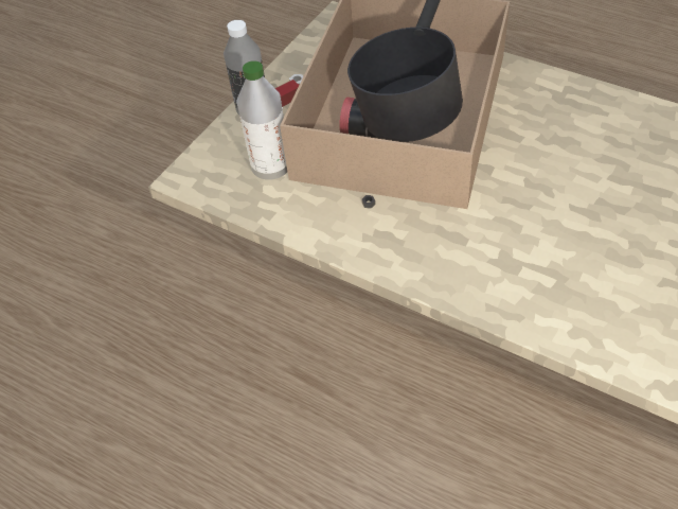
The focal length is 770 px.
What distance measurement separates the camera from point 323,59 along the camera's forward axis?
4.429ft

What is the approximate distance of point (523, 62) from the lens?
4.744ft

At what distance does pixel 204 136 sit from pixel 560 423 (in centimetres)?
94.4

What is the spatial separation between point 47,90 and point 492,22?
1.576 metres

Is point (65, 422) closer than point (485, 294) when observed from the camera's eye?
No

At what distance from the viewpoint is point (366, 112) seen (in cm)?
120.3

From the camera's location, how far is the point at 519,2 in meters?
2.586

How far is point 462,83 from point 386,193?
1.020 ft

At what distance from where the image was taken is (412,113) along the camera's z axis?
45.66 inches

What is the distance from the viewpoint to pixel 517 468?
61.93 inches

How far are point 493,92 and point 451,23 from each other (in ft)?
0.587

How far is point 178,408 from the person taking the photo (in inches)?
67.57

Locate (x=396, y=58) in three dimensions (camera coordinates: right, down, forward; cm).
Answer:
(9.6, -32.4, 127.8)

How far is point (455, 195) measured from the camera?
47.58 inches

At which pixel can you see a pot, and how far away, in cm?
(407, 71), 129.7 cm

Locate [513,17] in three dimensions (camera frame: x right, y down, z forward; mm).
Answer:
(578, -786, 2536)

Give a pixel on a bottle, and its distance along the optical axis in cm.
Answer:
[262, 123], 119.8 cm

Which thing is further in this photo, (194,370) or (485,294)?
(194,370)
